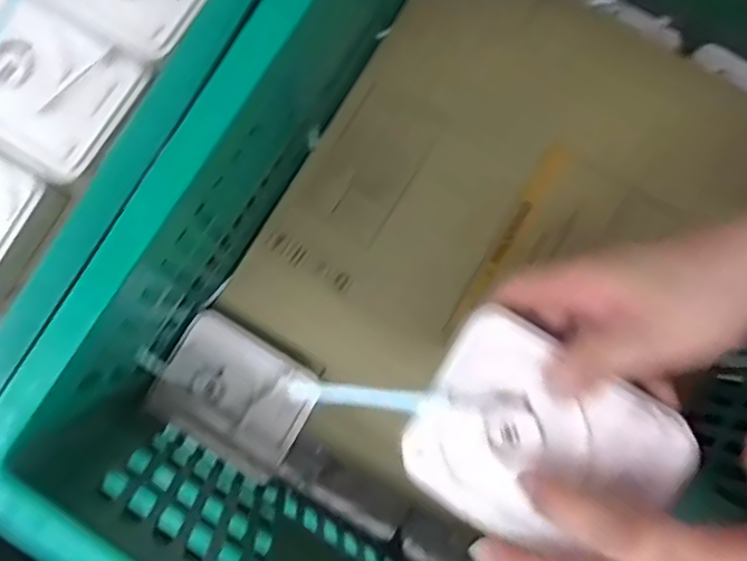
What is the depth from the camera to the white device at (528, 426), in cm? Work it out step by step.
Opposite edges: (442, 359), (676, 502)
Actual span parallel to the image plane ≈ 13.9 cm
Apparent span = sqrt((676 - 442)^2 + (502 - 359)^2) = 274 px
Focal length ≈ 640 px
Distance = focal length * actual span / apparent span = 640 * 13.9 / 274 = 32.5 cm
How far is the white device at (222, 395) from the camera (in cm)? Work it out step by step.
Opposite edges: (171, 355), (299, 434)
Actual span parallel to the image plane ≈ 12.7 cm
Apparent span = sqrt((299 - 171)^2 + (434 - 355)^2) = 150 px
Distance = focal length * actual span / apparent span = 640 * 12.7 / 150 = 54.2 cm
